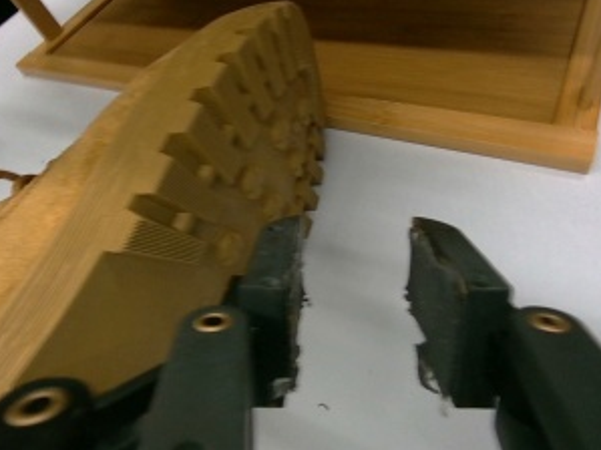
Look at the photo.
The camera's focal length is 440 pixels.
closest to cam between point column 350, row 226 and point column 288, row 274?
point column 288, row 274

What's the z-distance of point column 163, row 378 from the camera? I need it in centimetres. Leave out the unit.
5.9

Which is the more distant of point column 191, row 240 and point column 549, row 280?
point column 549, row 280

Taking depth into account, what's the distance between point column 549, row 280 and point column 127, row 157? I need it in centimetres. Leave out the unit.
17.5

Estimate depth: point column 99, row 262. I need it in centimetres. Leave out the unit.
11.3

Depth reading at point column 127, row 157? I need it in centimetres. Leave out the unit.
13.6

What distance separates point column 350, row 226 from point column 99, row 262? I need it in centimetres. Leave out the unit.
13.9

